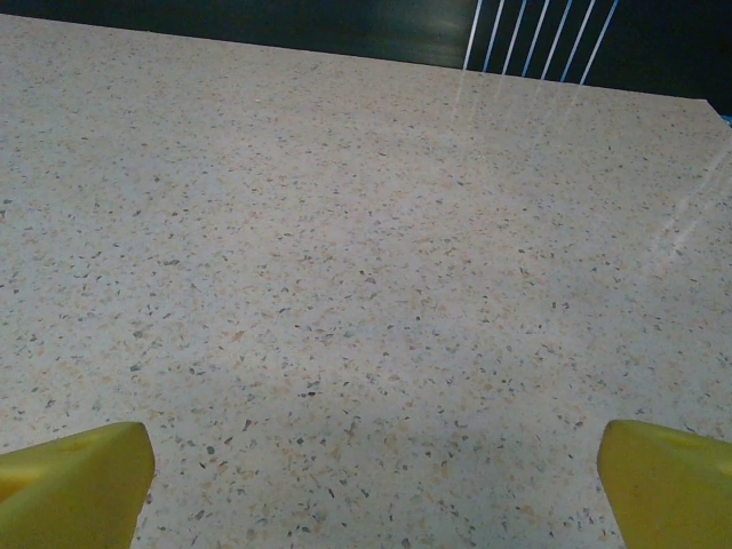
Prompt: What is the depth value of point 212,383? Report lengths in m.
Response: Roughly 0.185 m.

Prompt: What is the depth value of point 515,526? Report lengths in m.
Response: Roughly 0.158 m.

Prompt: What is the depth value of point 295,88? Report lengths in m.
Response: Roughly 0.366 m.

Prompt: What is the depth value of point 109,199? Report lengths in m.
Response: Roughly 0.256 m.

Prompt: What is the depth value of point 188,235? Report lengths in m.
Response: Roughly 0.242 m.

Prompt: What is the depth value of point 405,271? Report lengths in m.
Response: Roughly 0.237 m.

